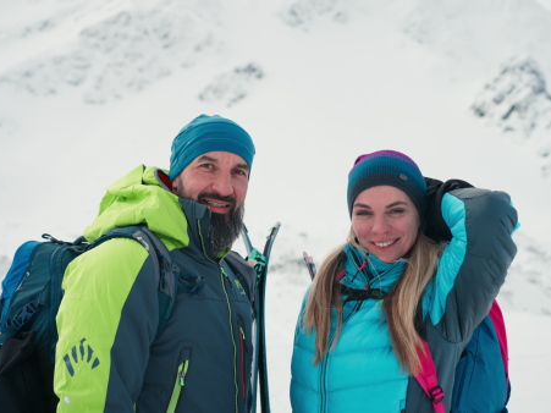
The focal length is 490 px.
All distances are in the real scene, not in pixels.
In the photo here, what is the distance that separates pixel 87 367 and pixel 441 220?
1.41 meters

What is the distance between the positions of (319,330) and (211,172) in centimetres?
81

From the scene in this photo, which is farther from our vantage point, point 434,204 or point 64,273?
point 434,204

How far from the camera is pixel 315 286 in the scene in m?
2.18

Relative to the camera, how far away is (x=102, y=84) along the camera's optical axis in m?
38.9

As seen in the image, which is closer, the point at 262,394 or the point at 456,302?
the point at 456,302

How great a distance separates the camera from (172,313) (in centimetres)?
169

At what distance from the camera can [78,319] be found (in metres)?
1.46

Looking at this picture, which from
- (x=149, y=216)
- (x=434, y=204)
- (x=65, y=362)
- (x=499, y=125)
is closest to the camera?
(x=65, y=362)

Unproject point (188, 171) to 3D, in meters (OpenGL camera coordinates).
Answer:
(-0.37, 0.15, -2.13)

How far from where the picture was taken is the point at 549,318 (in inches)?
281

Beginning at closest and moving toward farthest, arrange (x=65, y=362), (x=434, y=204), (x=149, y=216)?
(x=65, y=362)
(x=149, y=216)
(x=434, y=204)

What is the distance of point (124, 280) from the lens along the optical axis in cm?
153

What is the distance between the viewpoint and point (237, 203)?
7.09ft

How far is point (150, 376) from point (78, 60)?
43.9 meters

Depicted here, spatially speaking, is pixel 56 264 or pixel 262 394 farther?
pixel 262 394

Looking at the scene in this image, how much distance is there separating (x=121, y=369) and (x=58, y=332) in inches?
11.1

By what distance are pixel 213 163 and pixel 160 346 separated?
32.4 inches

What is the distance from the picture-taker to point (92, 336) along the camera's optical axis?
1449mm

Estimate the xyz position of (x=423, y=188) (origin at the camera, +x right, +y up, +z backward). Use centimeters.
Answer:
(65, 8, -214)

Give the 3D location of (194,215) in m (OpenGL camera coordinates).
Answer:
(-0.30, -0.03, -1.85)

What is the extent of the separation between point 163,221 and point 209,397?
0.63 metres

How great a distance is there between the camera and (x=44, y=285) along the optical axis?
65.1 inches
